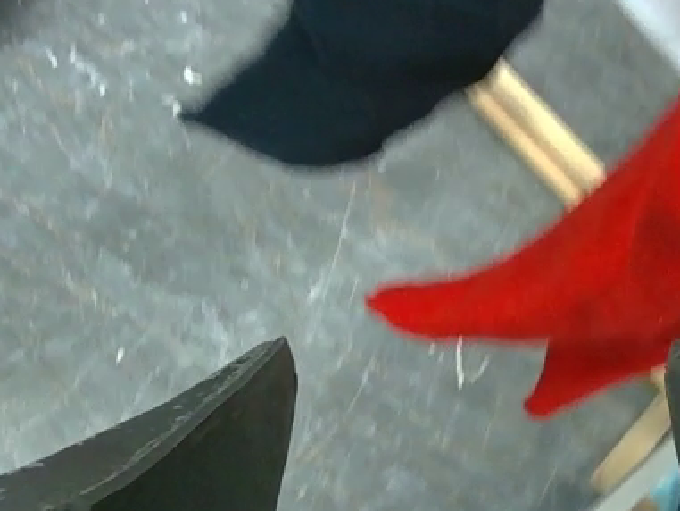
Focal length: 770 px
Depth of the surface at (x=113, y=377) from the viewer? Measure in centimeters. about 42 centimeters
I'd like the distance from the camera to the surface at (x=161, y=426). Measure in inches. about 4 inches
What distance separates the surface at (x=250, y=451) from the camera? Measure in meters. about 0.12 meters
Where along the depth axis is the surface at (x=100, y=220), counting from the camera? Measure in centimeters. about 46 centimeters
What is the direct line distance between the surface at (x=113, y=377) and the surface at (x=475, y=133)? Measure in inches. about 11 inches
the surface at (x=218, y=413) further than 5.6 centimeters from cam yes
